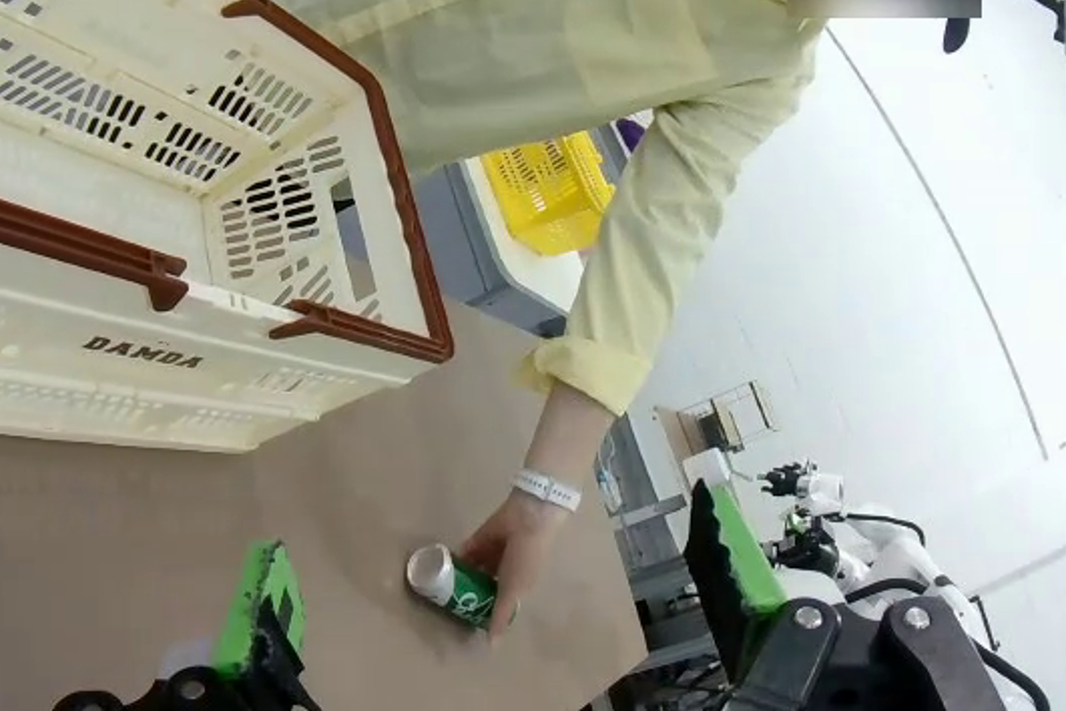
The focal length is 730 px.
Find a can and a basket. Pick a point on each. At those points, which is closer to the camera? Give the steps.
Can: at (454, 585), depth ≈ 66.6 cm
Basket: at (83, 149), depth ≈ 51.8 cm
Compare the depths: 51.8 < 66.6
Closer to the camera: basket
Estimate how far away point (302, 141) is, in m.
0.585
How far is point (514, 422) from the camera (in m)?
1.042
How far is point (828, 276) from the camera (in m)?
4.081
